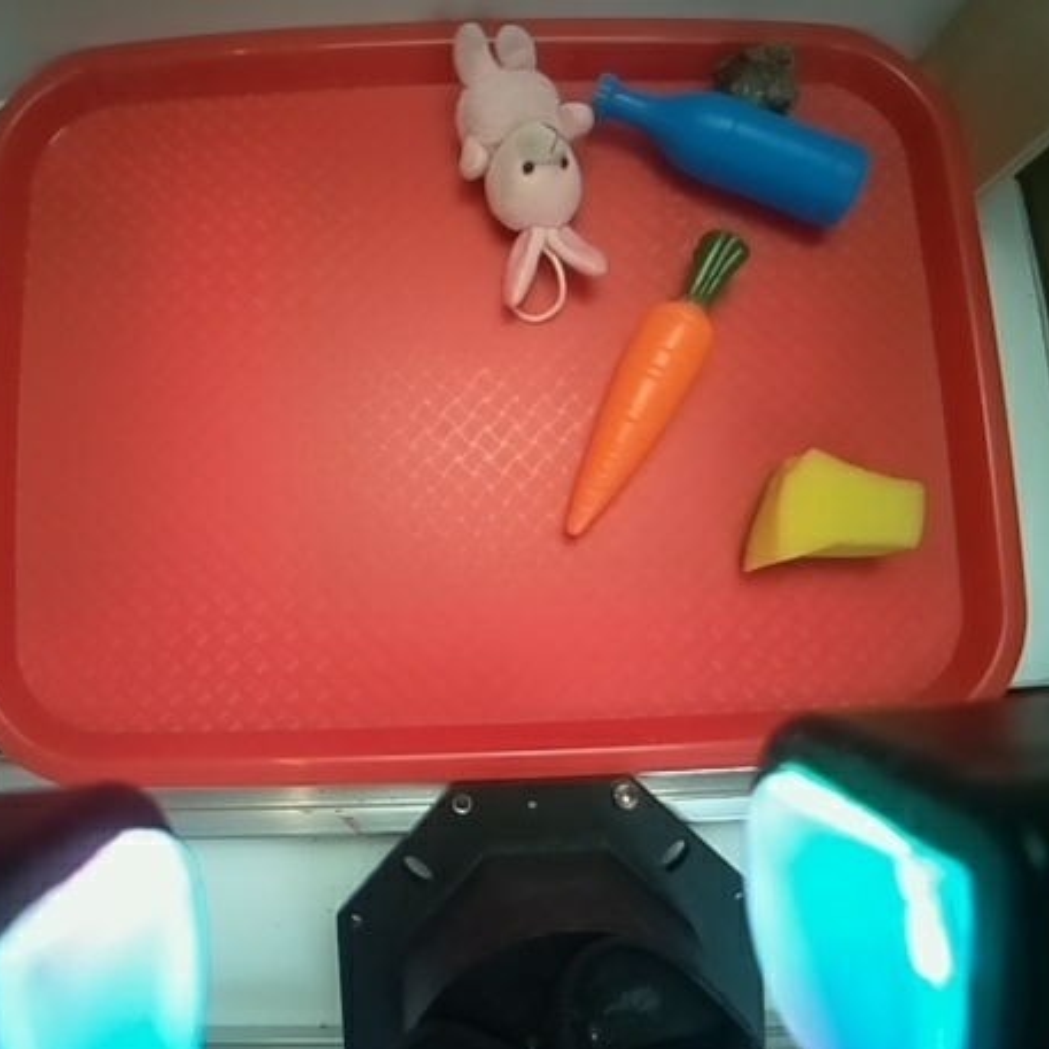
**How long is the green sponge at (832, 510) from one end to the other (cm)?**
approximately 6.1 cm

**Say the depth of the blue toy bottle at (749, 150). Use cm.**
approximately 26.8 cm

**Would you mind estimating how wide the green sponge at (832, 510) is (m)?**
approximately 0.038 m

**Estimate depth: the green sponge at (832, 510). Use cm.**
approximately 25.6 cm

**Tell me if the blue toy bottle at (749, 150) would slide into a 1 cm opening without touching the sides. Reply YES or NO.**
NO

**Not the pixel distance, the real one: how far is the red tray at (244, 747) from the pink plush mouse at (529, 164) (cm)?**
approximately 23.1 cm

